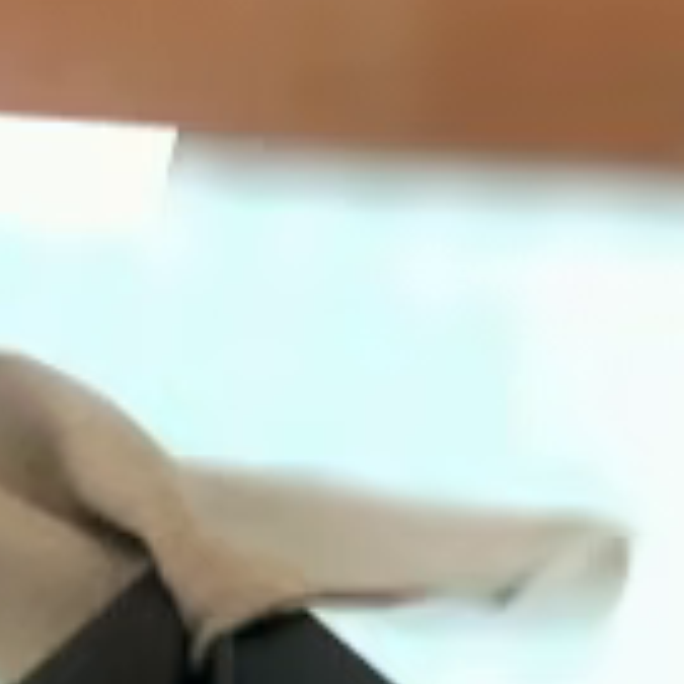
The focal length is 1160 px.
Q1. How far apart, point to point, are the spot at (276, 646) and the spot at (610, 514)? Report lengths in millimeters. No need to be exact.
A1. About 471 mm.

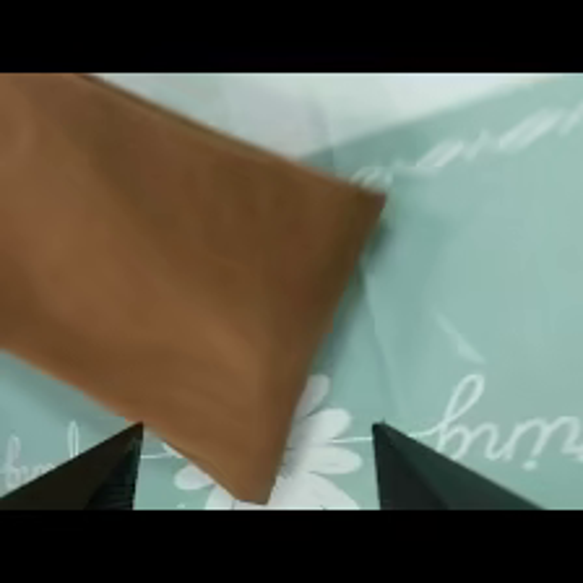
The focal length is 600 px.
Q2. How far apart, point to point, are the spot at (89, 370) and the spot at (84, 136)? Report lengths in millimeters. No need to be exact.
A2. About 129 mm.

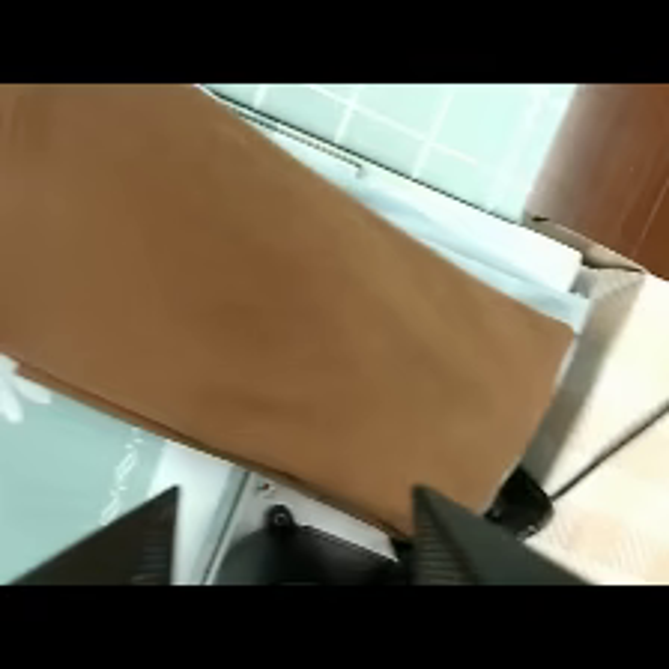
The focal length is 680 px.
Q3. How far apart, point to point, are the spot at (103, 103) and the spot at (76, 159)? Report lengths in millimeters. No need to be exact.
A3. About 36 mm.

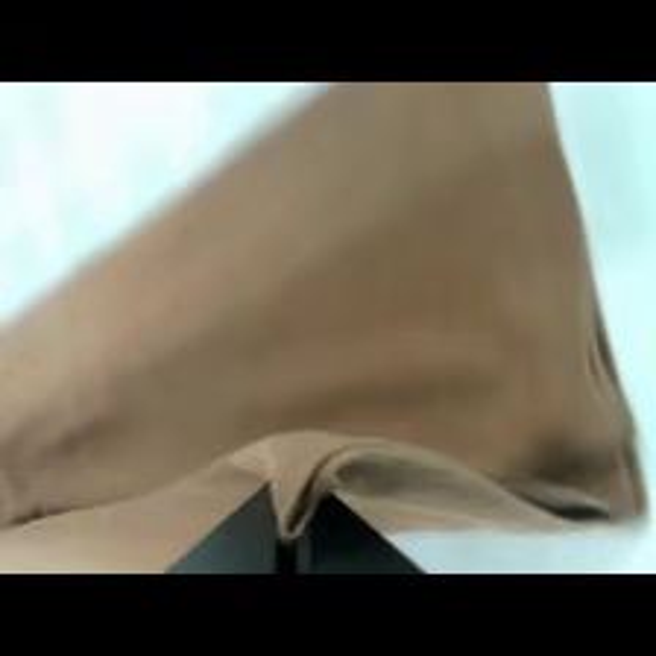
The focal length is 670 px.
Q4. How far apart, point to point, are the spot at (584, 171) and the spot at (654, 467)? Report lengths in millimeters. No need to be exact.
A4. About 98 mm.

